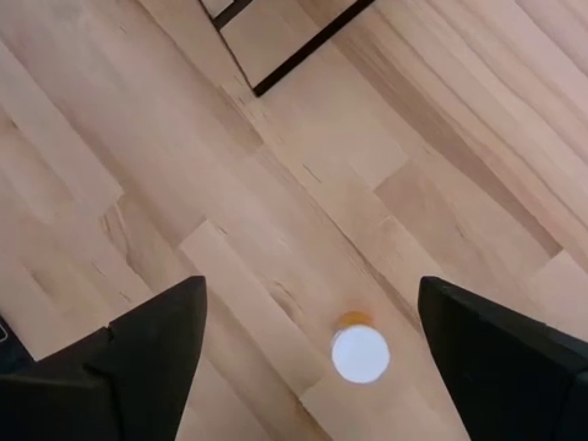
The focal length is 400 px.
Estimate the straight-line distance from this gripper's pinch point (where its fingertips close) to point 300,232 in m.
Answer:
0.277

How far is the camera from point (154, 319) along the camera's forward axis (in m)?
0.077

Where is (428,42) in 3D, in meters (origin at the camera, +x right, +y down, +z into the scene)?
(0.125, -0.166, 0.376)

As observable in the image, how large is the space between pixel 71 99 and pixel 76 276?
18.4cm

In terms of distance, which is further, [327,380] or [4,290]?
[4,290]

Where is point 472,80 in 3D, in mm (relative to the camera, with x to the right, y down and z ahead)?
(164, -129, 373)

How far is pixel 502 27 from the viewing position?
1.215ft

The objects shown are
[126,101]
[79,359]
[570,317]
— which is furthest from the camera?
[126,101]

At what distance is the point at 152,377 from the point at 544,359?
6.6cm

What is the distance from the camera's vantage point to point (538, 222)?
1.205 feet

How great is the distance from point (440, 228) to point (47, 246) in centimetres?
39.8

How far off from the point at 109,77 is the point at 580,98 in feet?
1.475

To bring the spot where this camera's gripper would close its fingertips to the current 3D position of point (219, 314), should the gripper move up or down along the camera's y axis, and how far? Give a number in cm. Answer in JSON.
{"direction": "down", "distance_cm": 7.4}

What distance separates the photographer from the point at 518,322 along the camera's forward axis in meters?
0.078

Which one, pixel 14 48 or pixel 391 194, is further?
pixel 14 48

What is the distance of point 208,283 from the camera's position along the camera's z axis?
0.394 meters

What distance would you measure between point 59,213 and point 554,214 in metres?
0.483

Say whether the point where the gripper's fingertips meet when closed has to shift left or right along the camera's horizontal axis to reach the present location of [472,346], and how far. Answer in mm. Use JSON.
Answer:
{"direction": "right", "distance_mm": 30}

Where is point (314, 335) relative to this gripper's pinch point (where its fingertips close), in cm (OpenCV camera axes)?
(1.2, 9.1, 27.5)

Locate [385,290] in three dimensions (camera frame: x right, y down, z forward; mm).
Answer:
(86, 66, 379)

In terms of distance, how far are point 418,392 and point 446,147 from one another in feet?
0.756

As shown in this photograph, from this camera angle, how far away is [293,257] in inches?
15.22

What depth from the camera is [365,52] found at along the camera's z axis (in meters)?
0.381

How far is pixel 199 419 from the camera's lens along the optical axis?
39.5 centimetres

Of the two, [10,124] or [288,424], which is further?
[10,124]

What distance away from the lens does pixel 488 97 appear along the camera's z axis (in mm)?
371

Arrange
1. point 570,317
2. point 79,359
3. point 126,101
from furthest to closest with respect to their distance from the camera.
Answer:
point 126,101, point 570,317, point 79,359
